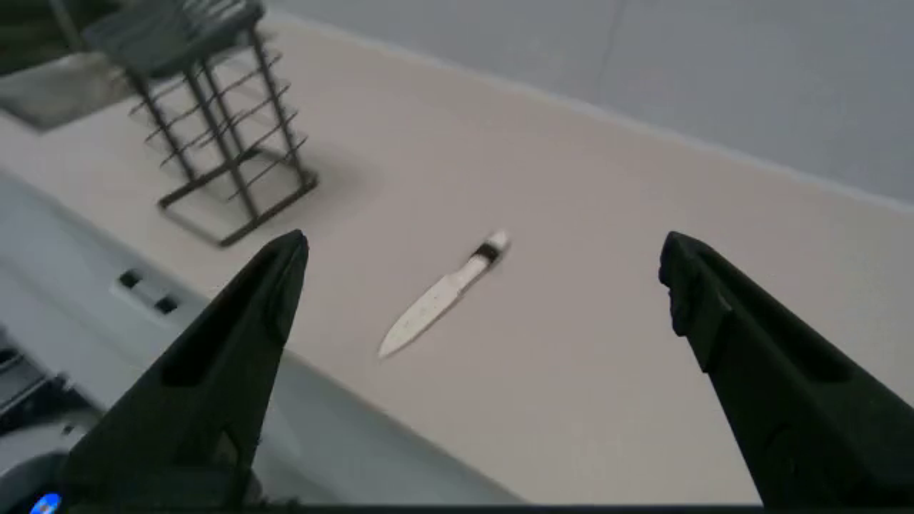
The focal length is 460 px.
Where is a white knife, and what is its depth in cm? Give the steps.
Pixel: (446, 291)
Edge pixels: (378, 353), (508, 236)
Size in the image = √((508 − 378)² + (353 − 236)²) = 175 px
Real size ≈ 17.9 cm
Depth = focal length × real size ÷ size in the image = 460 × 17.9 ÷ 175 = 47.1 cm
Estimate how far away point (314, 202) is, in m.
0.533
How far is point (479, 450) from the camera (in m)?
0.364
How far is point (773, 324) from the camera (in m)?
0.089
